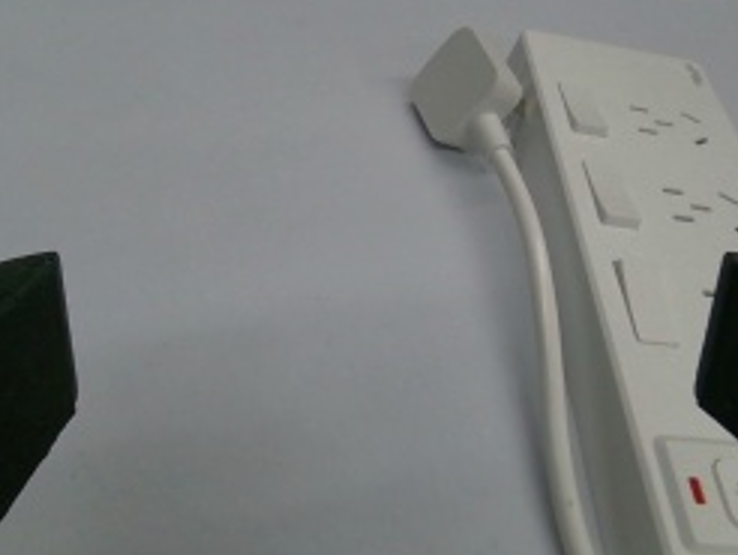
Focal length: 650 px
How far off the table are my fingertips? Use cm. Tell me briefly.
The tool tip's height over the table is 7.7 cm.
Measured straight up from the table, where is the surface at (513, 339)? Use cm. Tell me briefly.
Measured up from the table, the surface at (513, 339) is at 0.0 cm.
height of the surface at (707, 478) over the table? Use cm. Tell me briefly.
Measured up from the table, the surface at (707, 478) is at 2.7 cm.
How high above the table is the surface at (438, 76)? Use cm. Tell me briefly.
The surface at (438, 76) is 1.8 cm above the table.
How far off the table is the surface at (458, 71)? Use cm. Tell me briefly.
Measured up from the table, the surface at (458, 71) is at 2.5 cm.
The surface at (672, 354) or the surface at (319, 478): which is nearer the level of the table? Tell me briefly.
Of the surface at (672, 354) and the surface at (319, 478), the surface at (319, 478) is lower.
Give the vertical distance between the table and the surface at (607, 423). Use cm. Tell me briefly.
The surface at (607, 423) is 1.5 cm above the table.
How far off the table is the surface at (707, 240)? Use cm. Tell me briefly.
Relative to the table, the height of the surface at (707, 240) is 2.4 cm.
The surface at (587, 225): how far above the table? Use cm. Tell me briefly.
Measured up from the table, the surface at (587, 225) is at 2.4 cm.
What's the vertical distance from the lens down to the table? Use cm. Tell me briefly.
The camera is 17.0 cm above the table.
